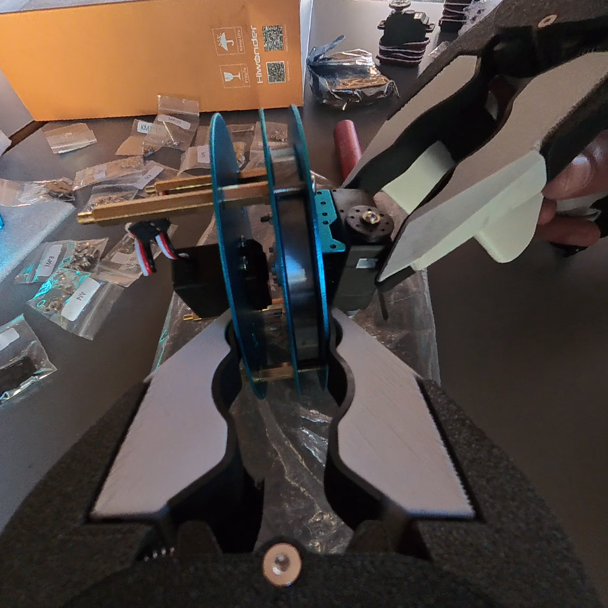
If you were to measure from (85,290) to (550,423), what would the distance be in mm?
280

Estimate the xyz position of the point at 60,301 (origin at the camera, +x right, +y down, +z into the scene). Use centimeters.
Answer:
(-16.6, 0.0, 22.6)

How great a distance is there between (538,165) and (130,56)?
1.173 ft

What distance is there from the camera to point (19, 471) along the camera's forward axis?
16.2 centimetres

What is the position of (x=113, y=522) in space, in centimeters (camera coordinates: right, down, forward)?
(-3.4, 3.9, 5.5)

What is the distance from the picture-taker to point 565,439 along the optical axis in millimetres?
169

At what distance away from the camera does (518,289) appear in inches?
8.86

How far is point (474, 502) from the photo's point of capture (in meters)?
0.062

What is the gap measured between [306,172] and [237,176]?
0.036 metres

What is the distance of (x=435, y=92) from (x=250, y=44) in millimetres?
222

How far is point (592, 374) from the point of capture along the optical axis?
0.622 ft

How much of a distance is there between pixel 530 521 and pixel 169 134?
0.384 metres

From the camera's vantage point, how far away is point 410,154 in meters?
0.178

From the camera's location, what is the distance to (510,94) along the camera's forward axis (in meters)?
0.177

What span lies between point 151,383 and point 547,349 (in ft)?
0.686

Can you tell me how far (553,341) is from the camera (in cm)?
20.2

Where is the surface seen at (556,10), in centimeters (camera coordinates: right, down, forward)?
(9.5, -11.0, 15.0)

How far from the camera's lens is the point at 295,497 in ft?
0.502
